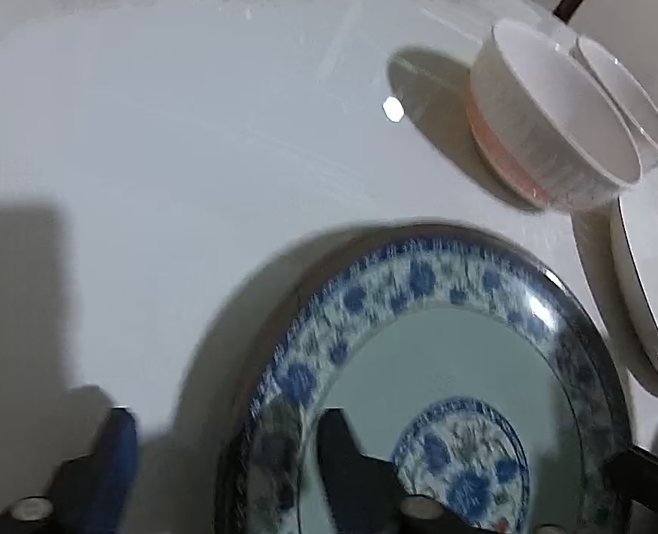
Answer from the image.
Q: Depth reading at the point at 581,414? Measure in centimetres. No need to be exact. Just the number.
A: 19
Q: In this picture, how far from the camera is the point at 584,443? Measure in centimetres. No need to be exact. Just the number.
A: 18
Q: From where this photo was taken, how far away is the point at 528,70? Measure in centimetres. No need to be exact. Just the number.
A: 26
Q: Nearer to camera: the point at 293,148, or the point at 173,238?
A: point at 173,238
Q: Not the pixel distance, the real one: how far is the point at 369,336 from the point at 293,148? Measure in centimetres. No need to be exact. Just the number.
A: 9
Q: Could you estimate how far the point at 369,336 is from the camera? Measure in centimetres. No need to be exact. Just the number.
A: 16
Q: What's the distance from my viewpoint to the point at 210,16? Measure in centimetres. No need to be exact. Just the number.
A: 23
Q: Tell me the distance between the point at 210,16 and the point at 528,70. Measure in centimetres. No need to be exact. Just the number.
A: 19
